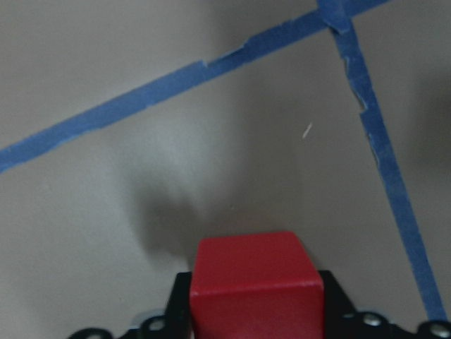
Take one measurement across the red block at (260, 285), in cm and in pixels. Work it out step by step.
True span: about 4.9 cm
Endpoints: (191, 285), (323, 285)
Apparent span = 323 - 191 = 132 px
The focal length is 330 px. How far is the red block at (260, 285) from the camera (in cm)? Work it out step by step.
Distance = focal length * true span / apparent span = 330 * 4.9 / 132 = 12.3 cm
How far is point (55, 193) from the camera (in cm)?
16.1
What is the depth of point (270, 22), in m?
0.148
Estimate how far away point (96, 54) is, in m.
0.149
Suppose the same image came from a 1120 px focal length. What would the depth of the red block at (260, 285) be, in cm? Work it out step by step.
Distance = focal length * true span / apparent span = 1120 * 4.9 / 132 = 41.6 cm
